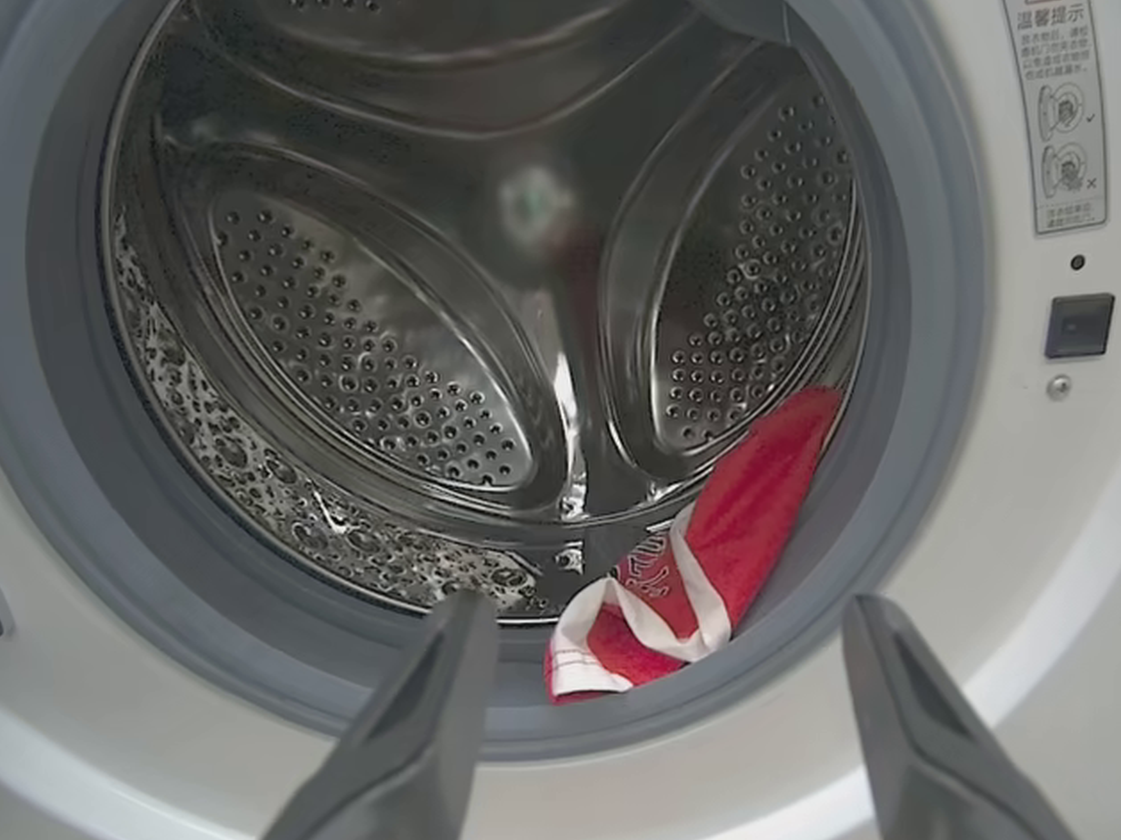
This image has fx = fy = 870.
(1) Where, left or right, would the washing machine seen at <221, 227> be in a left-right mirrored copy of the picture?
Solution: Right.
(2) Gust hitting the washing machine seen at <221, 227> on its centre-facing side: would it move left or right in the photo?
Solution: Left.
